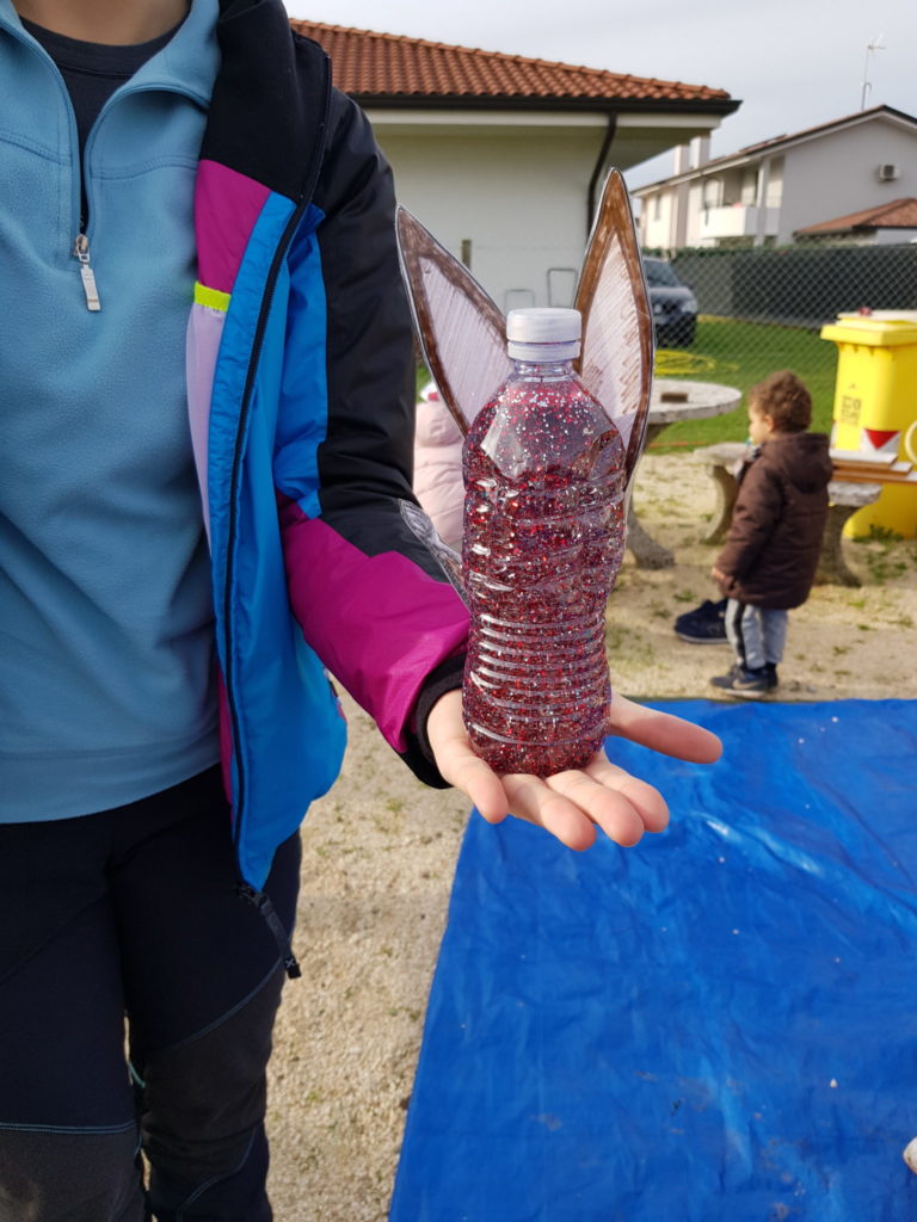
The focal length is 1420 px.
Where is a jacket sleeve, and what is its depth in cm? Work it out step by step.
Location: (358, 454)
Edges: (334, 92), (426, 781)
Apparent size = sqrt((426 - 334)**2 + (781 - 92)**2) = 695 px
Real size ~ 42.4 cm
Distance from the camera = focal length * real size / apparent size = 1420 * 42.4 / 695 = 86.6 cm
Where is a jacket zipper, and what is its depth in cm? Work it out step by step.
Location: (231, 537)
Edges: (289, 969), (325, 60)
Apparent size = sqrt((325 - 289)**2 + (969 - 60)**2) = 910 px
Real size ~ 55.4 cm
Distance from the camera = focal length * real size / apparent size = 1420 * 55.4 / 910 = 86.4 cm
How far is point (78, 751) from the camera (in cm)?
84.7
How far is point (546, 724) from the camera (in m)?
0.814
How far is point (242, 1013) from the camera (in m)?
0.893
